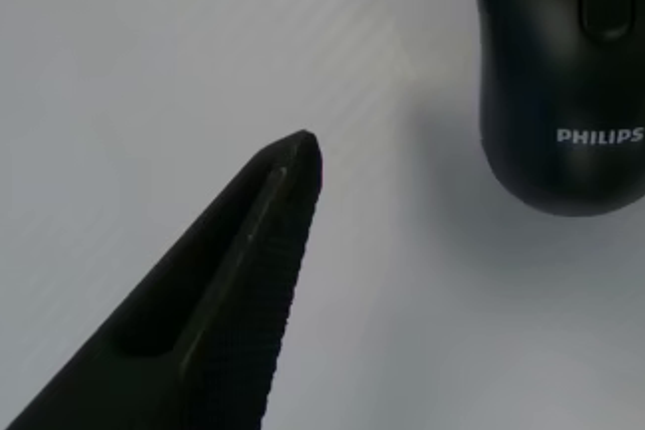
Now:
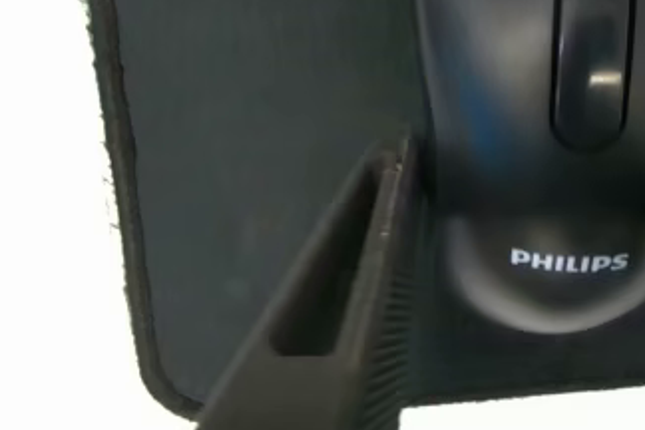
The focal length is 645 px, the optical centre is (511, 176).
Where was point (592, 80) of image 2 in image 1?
moved
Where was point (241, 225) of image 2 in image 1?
out of view
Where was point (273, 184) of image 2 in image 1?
out of view
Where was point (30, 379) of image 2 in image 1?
out of view
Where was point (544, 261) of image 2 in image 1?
moved
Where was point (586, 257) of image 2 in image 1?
moved
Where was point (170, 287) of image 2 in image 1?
out of view
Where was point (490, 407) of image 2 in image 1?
out of view
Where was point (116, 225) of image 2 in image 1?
out of view
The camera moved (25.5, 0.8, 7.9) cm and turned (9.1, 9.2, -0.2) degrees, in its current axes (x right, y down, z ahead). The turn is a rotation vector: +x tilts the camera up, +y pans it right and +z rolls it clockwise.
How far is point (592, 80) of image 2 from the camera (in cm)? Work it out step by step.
In image 1: it moved, so can't triangulate
Depth by eye: about 9.6 cm
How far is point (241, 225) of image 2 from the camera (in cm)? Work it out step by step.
In image 1: out of view, so can't triangulate
Depth by eye: about 14.6 cm
